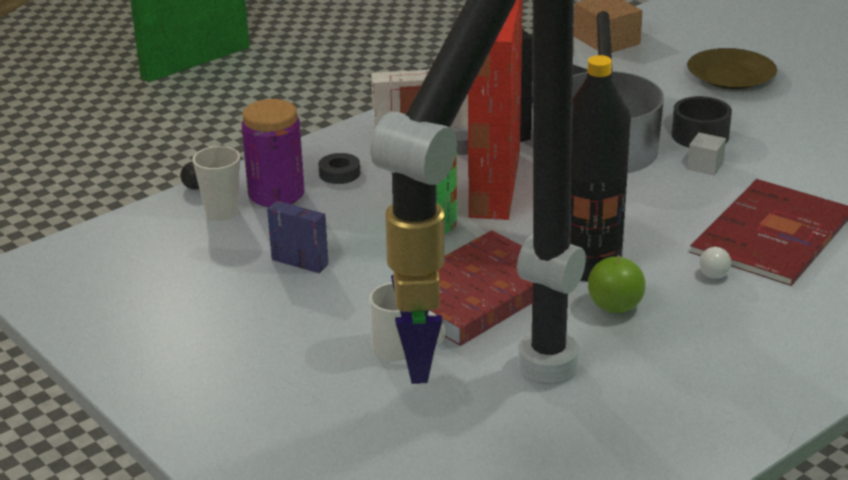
> camera to the cube located at (706, 154) distance pls
A rough figure will do. Answer in a sentence.
I'd say 2.2 metres.
> Which of the ball located at (715, 263) and the plate located at (732, 67) is at the front, depth-wise? Tell me briefly.
Looks like the ball.
> Estimate the real-world distance between the ball located at (715, 263) and the cube located at (706, 154). A rough figure will do. Tell me briefly.
~0.3 metres
> Is the camera closer to the jar located at (272, 152) than to point (413, 350)?
no
> Give the 3D distance separating the jar located at (272, 152) and the plate located at (732, 67). A rough figure will do. Tell me briefly.
Looks like 0.9 metres.
> Give me the range from the camera to point (781, 197). A rough figure will do. Tell me briefly.
Depth: 2.2 metres.
> which is deeper point (202, 177) or point (617, 45)
Answer in a sentence.
Point (617, 45) is the more distant one.
> depth of point (11, 325)
A rough figure will do. Tell me briefly.
Depth: 2.0 metres.
